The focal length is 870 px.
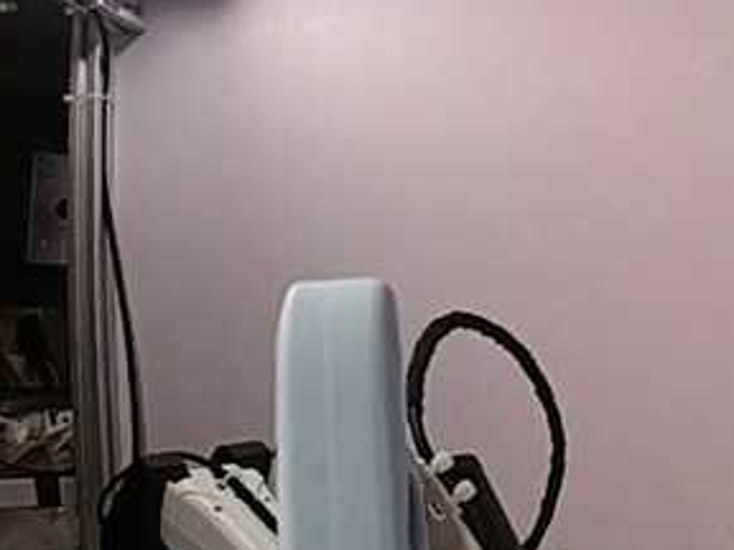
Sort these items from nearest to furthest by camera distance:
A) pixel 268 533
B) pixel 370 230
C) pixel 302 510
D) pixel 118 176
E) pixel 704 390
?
1. pixel 302 510
2. pixel 268 533
3. pixel 704 390
4. pixel 370 230
5. pixel 118 176

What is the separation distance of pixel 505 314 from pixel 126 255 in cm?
32.1

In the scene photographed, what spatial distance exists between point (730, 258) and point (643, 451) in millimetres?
159

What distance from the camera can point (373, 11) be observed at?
0.683 meters

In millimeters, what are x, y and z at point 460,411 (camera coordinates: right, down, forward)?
(71, 104, 656)

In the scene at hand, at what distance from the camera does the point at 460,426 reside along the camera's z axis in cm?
65.6

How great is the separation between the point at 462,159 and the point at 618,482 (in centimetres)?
27.5

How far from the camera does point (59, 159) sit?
851 mm

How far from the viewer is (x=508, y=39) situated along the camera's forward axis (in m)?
0.658

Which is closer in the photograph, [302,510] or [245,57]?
[302,510]

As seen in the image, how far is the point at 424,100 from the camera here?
67.1cm

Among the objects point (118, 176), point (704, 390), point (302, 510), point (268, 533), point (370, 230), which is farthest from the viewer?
point (118, 176)

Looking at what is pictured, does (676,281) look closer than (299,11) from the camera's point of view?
Yes

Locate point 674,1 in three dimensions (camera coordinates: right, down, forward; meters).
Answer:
(0.242, -0.212, 0.629)

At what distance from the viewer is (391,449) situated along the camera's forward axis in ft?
0.258

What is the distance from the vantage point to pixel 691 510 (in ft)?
2.017

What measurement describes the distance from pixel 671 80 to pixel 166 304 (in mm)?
445

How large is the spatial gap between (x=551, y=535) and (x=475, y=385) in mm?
132

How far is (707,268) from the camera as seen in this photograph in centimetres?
61.9

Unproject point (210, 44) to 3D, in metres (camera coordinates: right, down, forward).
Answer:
(-0.134, -0.196, 0.714)

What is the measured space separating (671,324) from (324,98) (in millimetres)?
325

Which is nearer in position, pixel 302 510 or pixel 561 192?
pixel 302 510

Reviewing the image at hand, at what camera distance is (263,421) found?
691 mm
